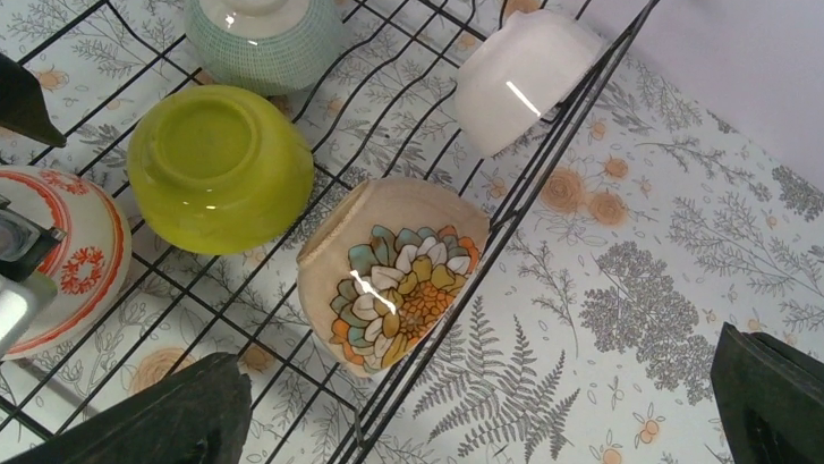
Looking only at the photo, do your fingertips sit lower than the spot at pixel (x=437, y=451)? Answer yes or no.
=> No.
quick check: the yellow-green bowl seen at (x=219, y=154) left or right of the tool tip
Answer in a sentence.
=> Measured against the claw, the yellow-green bowl seen at (x=219, y=154) lies left.
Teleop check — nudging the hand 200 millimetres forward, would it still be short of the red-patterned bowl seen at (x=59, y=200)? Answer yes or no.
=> No
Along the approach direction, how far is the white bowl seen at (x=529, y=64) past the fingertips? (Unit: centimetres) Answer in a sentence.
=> Along the tool axis, the white bowl seen at (x=529, y=64) sits beyond the tool tip by 22.4 centimetres.
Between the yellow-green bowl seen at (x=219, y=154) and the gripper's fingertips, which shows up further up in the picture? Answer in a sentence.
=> In the picture, the yellow-green bowl seen at (x=219, y=154) appears further up.
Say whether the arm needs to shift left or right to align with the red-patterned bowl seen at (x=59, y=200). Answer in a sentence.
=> Compared with the jaws, the red-patterned bowl seen at (x=59, y=200) is off to the left.
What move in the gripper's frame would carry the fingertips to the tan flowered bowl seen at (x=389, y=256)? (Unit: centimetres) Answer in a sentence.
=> The gripper should go 4.2 centimetres to the left, 4.6 centimetres down and 12.0 centimetres forward.
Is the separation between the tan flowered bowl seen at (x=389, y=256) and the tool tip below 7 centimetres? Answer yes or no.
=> No
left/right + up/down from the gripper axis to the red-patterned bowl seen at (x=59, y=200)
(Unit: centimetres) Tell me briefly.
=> Move 23.0 centimetres to the left and 3.8 centimetres down.
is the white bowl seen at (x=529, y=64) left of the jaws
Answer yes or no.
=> No
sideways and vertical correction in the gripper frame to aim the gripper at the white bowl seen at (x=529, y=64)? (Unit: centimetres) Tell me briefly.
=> Go 2.7 centimetres to the right and 2.4 centimetres up.
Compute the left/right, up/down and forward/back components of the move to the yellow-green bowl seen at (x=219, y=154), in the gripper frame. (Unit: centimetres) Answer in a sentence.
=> Move 15.5 centimetres to the left, 2.4 centimetres down and 19.5 centimetres forward.
